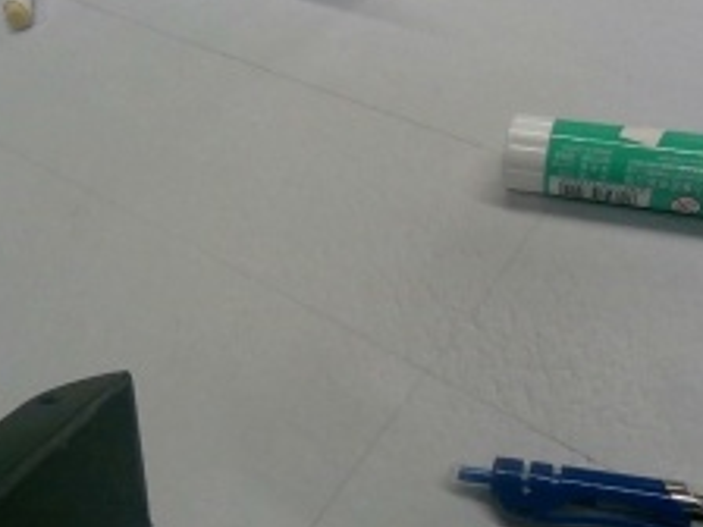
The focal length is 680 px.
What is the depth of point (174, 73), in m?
0.31
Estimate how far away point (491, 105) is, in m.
0.27
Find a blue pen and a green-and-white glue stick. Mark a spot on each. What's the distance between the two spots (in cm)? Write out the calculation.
Blue pen: pixel (597, 497), depth ≈ 17.8 cm
Green-and-white glue stick: pixel (660, 170), depth ≈ 21.7 cm
Offset in the image plane ≈ 10.1 cm
Depth offset = 21.7 - 17.8 = 3.9 cm
Straight-line distance = √(offset in the image plane² + depth offset²) = √(10.1² + 3.9²) = 10.8 cm
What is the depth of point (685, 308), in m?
0.21
